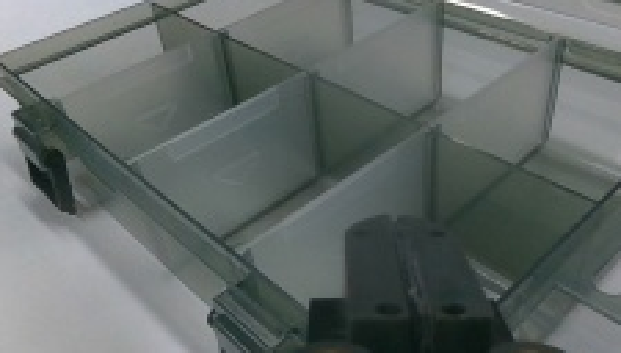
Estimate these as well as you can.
**is the box at [172, 210] further away than 6.4 centimeters from cam
1) Yes
2) No**
1

**The spot at [426, 164] is less than 7 centimeters from camera, true?
1) No
2) Yes**
1

**What's the distance to the spot at [59, 257] from the camera position?
1) 19.5 centimeters
2) 40.1 centimeters**
1

**The spot at [211, 37] and the spot at [100, 150]: which of them is farther from the lens?
1) the spot at [100, 150]
2) the spot at [211, 37]**
2

**What's the camera depth reading for the spot at [492, 136]?
1) 18.1 centimeters
2) 10.7 centimeters**
1

